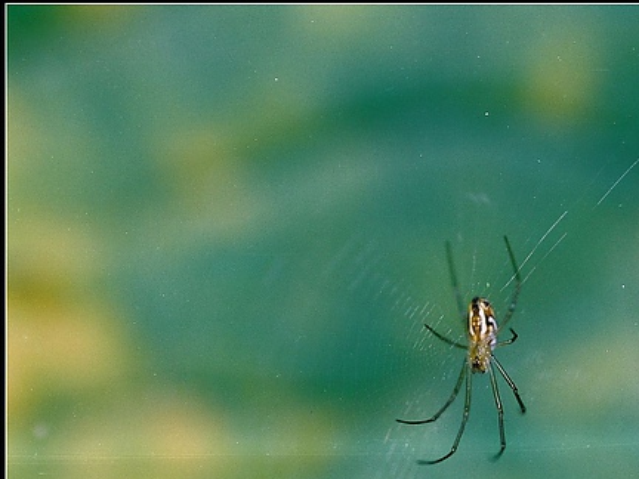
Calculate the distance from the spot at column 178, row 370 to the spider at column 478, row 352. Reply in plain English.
About 0.035 m apart.
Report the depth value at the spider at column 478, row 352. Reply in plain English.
About 0.166 m.
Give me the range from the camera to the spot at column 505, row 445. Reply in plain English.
0.171 m or so.
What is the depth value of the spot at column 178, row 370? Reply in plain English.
0.172 m or so.
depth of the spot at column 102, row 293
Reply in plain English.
The depth is 0.173 m.
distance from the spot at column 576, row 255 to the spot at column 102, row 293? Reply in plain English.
About 0.056 m, straight-line.
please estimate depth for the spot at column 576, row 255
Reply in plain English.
It's roughly 0.171 m from the lens.
